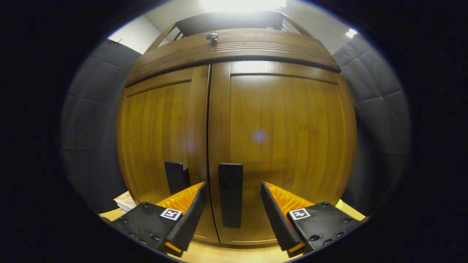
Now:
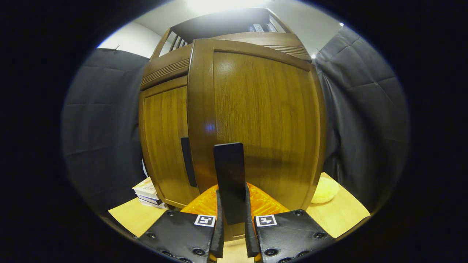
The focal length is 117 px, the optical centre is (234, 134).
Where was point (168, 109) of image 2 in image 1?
[151, 114]
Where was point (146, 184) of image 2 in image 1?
[128, 197]
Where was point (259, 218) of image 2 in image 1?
on the gripper
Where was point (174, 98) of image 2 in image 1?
[161, 100]
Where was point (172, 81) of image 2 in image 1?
[161, 76]
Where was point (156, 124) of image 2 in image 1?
[135, 133]
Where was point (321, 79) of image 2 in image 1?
hidden
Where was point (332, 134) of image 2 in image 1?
hidden
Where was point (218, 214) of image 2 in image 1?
on the gripper
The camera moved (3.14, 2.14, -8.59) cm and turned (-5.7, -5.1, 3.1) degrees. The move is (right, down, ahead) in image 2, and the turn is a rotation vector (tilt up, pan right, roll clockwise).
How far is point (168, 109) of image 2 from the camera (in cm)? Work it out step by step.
Same point in image 1: (151, 114)
Lens distortion: too large to triangulate
Estimated depth: about 28.5 cm
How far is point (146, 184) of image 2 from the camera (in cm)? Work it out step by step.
Same point in image 1: (128, 197)
Lens distortion: too large to triangulate
Estimated depth: about 46.4 cm
